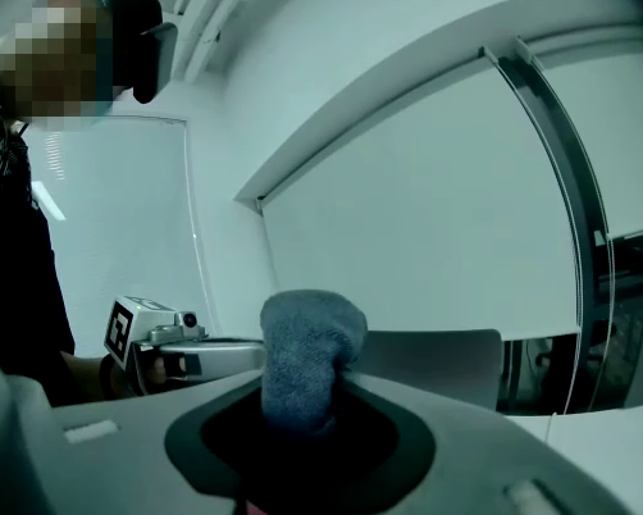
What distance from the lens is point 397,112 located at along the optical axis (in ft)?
1.873

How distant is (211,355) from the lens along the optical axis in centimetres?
14.0

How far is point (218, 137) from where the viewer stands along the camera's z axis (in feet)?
3.486

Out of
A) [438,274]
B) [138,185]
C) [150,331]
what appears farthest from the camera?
[138,185]

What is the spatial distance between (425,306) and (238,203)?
3.560ft

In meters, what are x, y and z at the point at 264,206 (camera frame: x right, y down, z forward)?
(-0.341, -0.311, 1.131)

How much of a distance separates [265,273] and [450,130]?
1.060m

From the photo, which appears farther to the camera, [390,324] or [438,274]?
[390,324]

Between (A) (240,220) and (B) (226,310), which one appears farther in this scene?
(A) (240,220)

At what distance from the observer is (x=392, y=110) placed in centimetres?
58.2

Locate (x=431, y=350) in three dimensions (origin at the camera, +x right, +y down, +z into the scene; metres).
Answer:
(0.268, 0.218, 0.405)

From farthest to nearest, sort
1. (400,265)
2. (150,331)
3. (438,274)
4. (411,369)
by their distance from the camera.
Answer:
(400,265) → (438,274) → (411,369) → (150,331)

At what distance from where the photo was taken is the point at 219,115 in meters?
1.087

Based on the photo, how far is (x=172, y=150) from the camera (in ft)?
2.840

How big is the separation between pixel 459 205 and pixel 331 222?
18.75 inches

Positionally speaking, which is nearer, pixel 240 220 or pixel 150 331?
pixel 150 331

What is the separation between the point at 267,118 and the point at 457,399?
125.3 centimetres

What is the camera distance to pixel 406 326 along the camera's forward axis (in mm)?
626

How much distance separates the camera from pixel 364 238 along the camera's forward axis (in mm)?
717

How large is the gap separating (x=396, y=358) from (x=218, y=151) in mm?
1387

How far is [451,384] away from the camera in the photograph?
1.210ft

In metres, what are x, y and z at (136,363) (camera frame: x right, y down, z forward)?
(-0.172, 0.095, 0.118)

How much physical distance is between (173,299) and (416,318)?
104.3cm
